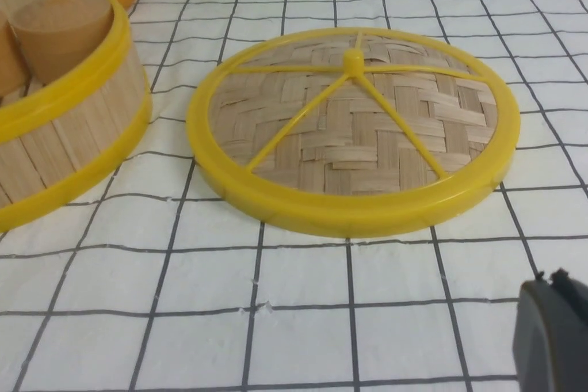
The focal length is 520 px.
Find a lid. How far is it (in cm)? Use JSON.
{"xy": [353, 126], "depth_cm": 32.2}
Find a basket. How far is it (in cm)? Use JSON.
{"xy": [43, 144], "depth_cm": 29.3}
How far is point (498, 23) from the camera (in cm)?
47.3
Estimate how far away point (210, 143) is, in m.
0.329
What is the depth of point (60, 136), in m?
0.300
